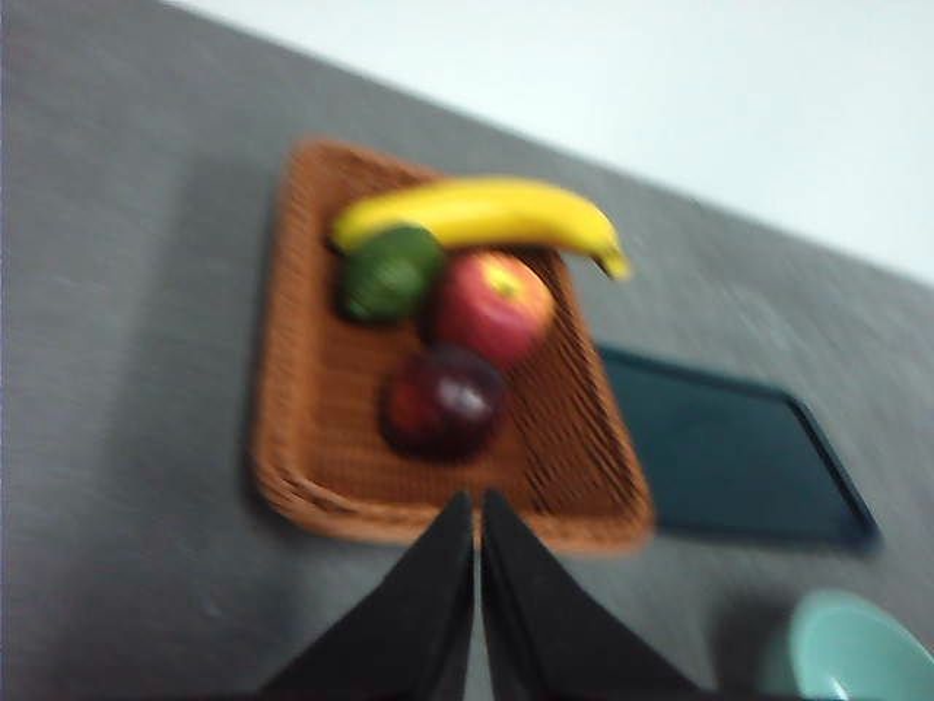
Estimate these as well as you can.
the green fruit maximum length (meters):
0.072
